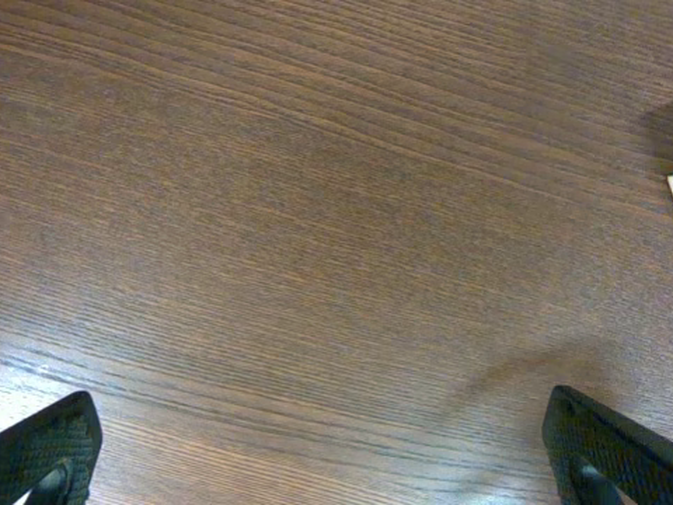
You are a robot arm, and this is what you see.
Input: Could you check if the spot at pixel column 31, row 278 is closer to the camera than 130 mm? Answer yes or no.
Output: No
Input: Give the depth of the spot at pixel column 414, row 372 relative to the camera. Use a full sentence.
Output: The camera depth at the spot at pixel column 414, row 372 is 241 mm.
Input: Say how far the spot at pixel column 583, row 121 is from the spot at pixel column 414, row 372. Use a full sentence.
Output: Going straight from the spot at pixel column 583, row 121 to the spot at pixel column 414, row 372 covers 152 mm.
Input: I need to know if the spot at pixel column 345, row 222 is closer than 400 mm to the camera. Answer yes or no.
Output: Yes
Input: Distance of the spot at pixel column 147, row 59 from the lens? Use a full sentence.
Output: The range from the camera to the spot at pixel column 147, row 59 is 222 mm.
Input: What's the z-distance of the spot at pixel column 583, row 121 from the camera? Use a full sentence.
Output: Seen from the camera, the spot at pixel column 583, row 121 lies at a depth of 225 mm.
